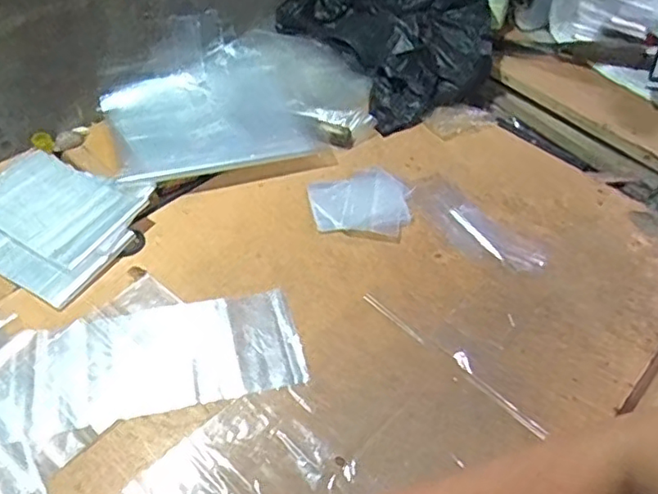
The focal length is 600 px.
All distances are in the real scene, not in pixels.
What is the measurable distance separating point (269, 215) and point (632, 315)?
16.22 inches

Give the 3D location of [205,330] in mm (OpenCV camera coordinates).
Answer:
(-123, 82, 595)

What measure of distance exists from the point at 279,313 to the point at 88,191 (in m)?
0.273

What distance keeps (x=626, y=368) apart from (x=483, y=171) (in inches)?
11.87

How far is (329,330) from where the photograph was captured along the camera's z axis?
608mm

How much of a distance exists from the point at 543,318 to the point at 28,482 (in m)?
0.501

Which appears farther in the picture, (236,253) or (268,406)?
(236,253)

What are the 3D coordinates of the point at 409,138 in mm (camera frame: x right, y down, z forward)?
(110, -147, 816)

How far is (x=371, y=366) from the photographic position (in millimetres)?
584

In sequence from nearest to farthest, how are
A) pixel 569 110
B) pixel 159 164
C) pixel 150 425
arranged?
pixel 150 425, pixel 159 164, pixel 569 110

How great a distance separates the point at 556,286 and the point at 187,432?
41.5cm

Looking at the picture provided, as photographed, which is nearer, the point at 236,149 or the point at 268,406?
the point at 268,406

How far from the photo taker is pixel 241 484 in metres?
0.498

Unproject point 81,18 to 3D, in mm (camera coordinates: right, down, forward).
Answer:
(-287, -265, 695)

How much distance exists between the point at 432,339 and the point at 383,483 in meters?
0.158

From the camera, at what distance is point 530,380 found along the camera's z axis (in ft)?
1.894

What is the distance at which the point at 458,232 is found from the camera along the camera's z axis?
27.73 inches

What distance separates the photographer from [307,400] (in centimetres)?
55.2

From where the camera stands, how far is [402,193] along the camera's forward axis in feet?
2.427

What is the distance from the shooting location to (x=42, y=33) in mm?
670

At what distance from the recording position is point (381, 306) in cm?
62.7

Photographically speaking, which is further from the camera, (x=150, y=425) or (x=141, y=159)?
(x=141, y=159)

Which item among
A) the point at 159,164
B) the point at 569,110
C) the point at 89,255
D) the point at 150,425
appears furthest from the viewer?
the point at 569,110
